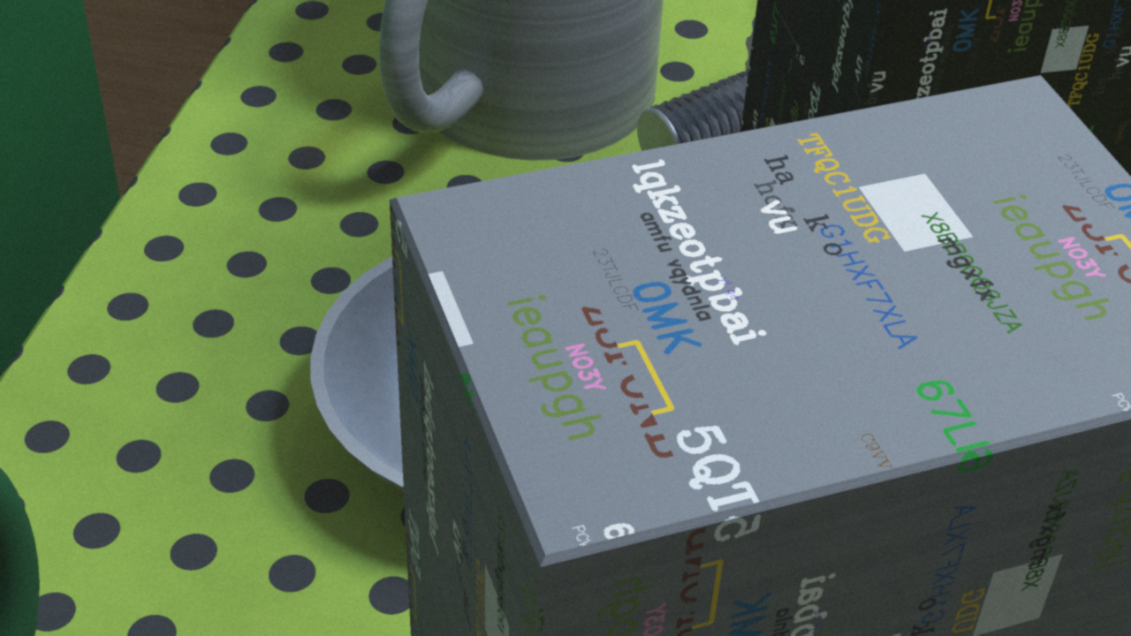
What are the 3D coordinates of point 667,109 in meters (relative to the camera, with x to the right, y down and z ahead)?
(0.027, -0.054, 0.455)

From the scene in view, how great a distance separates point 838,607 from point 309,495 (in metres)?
0.208

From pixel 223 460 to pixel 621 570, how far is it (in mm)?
230

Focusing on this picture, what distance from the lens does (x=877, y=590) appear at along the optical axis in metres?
0.214

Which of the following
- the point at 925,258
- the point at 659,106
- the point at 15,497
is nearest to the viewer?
the point at 925,258

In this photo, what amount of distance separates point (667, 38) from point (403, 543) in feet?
0.690

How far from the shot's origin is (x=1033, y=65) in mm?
334

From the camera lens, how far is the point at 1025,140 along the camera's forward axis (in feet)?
0.800

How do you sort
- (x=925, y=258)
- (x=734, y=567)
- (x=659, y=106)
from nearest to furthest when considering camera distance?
(x=734, y=567) < (x=925, y=258) < (x=659, y=106)

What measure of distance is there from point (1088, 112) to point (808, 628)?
169 millimetres

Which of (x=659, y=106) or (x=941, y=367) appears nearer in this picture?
(x=941, y=367)

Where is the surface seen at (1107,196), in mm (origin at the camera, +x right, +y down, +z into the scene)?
(73, -16, 235)

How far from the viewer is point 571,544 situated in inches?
7.46

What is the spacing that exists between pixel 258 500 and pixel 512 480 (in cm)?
21.4

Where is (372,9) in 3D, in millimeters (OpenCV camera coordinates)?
(-60, -96, 542)

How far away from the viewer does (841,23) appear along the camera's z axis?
33.7 centimetres

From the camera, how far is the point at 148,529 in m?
0.392

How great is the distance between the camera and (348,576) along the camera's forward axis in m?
0.384

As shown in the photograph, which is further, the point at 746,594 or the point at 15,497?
the point at 15,497

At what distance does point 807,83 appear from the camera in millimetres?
362

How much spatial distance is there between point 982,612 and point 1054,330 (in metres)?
0.039

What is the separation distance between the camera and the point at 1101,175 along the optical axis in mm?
239

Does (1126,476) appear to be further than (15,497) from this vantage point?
No
